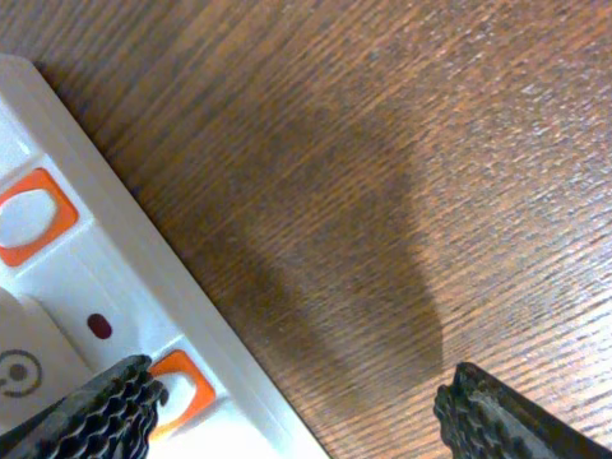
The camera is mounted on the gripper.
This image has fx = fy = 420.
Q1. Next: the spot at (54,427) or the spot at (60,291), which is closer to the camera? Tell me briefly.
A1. Going with the spot at (54,427).

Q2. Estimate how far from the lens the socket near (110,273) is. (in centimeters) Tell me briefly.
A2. 9.7 centimetres or so.

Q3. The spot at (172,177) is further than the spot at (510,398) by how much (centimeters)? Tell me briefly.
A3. Estimated 3.9 centimetres.

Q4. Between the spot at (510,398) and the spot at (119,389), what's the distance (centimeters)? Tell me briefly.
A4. Estimated: 7.2 centimetres.

